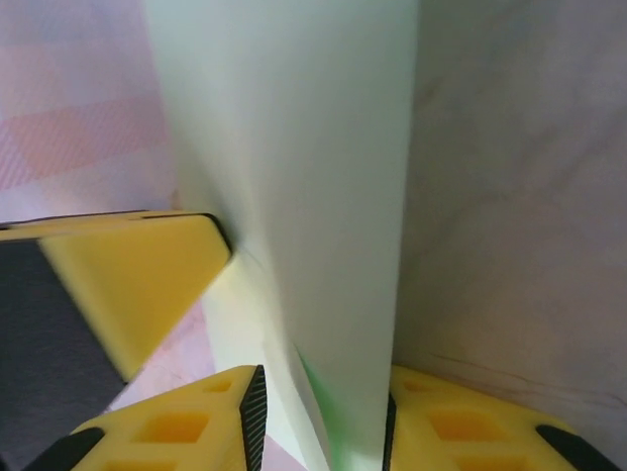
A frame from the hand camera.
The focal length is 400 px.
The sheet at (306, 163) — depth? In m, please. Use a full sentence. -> The depth at the sheet at (306, 163) is 0.080m.
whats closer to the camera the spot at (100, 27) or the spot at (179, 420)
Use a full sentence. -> Out of the spot at (100, 27) and the spot at (179, 420), closest to the camera is the spot at (179, 420).
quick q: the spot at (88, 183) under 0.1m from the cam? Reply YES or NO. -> NO.
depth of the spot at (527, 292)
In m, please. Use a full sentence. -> The camera is separated from the spot at (527, 292) by 0.063m.
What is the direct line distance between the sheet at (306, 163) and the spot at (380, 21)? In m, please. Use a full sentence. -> A string stretched from the sheet at (306, 163) to the spot at (380, 21) would measure 0.030m.
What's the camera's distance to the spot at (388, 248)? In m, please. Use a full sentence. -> In this image, the depth of the spot at (388, 248) is roughly 0.076m.
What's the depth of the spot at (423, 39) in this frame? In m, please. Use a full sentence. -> From the viewpoint of this photo, the spot at (423, 39) is 0.057m away.
